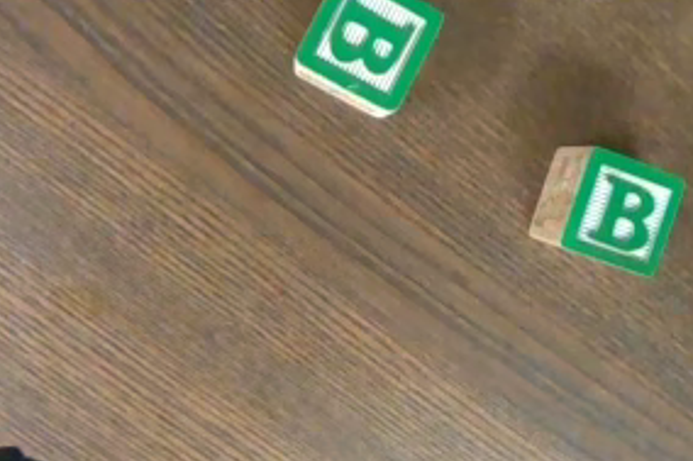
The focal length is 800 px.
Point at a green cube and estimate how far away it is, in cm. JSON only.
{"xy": [372, 37], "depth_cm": 20.7}
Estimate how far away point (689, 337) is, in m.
0.260
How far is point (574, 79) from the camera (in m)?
0.248
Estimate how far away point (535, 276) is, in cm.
25.0
